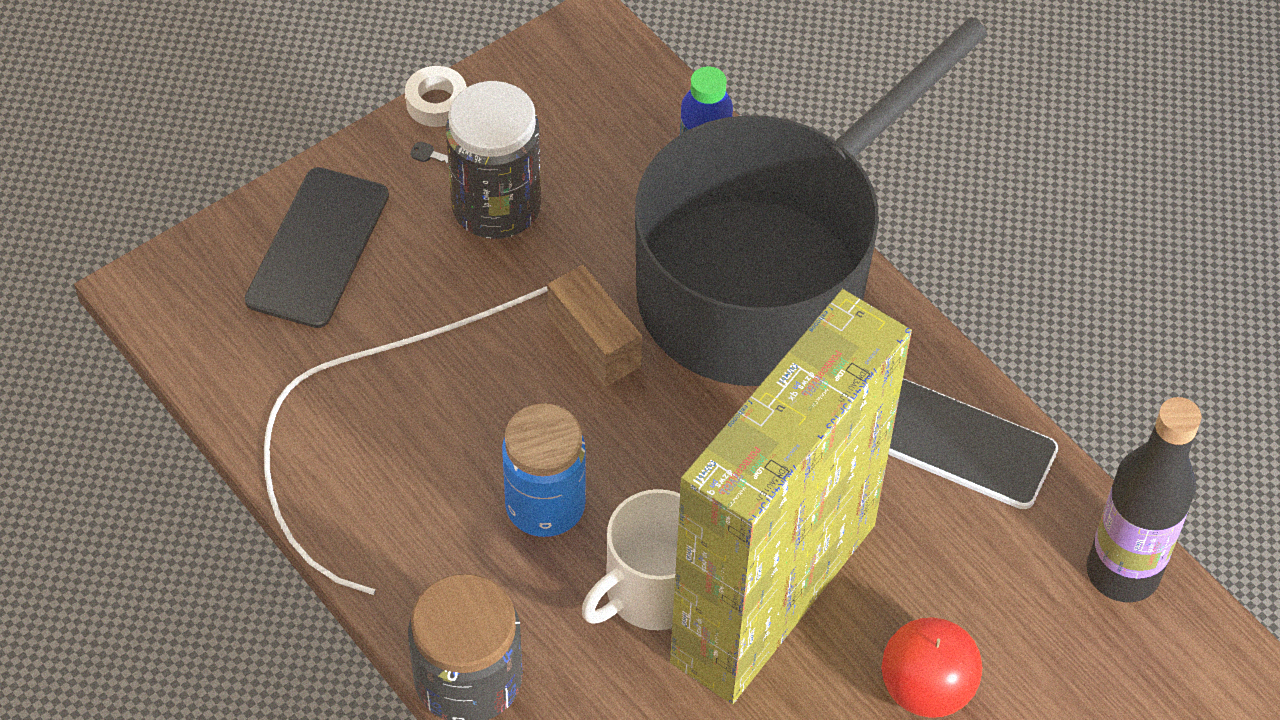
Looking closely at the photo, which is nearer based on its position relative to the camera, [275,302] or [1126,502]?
[1126,502]

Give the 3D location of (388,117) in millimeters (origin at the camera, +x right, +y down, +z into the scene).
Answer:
(-225, -217, 2262)

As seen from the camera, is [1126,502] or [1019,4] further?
[1019,4]

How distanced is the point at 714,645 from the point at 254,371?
48.2cm

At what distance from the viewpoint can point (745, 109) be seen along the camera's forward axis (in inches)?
131.59

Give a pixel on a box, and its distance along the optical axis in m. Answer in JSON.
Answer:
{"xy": [785, 494], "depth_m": 1.747}

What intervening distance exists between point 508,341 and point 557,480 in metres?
0.214

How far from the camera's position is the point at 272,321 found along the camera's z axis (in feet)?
7.013

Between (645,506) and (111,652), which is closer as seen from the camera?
(645,506)

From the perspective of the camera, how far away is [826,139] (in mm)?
2111

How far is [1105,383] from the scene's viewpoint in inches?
122.52

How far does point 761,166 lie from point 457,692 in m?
0.559

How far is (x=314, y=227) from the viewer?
7.161ft

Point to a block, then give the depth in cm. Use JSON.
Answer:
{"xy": [594, 325], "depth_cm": 208.2}

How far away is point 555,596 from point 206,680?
98.5 centimetres

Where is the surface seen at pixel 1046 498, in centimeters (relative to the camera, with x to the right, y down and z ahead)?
(33.0, 11.3, 205.4)

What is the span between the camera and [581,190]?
222.0cm

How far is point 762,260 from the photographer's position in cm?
217.6

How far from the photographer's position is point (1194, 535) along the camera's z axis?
9.826ft
